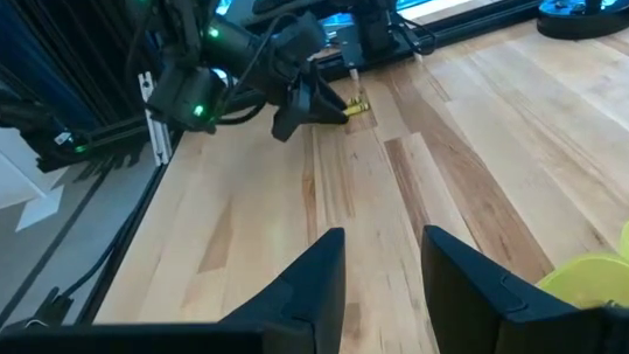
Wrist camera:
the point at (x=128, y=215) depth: 19.8 inches
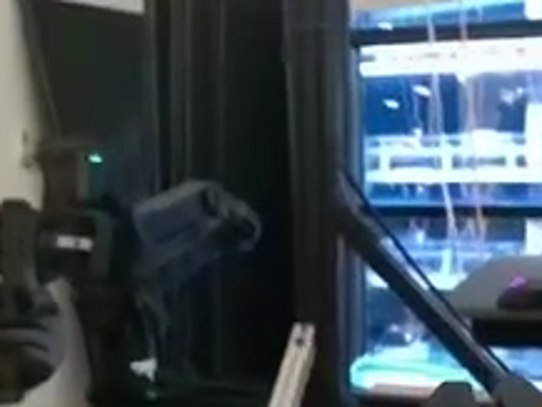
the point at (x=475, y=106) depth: 138.9 inches
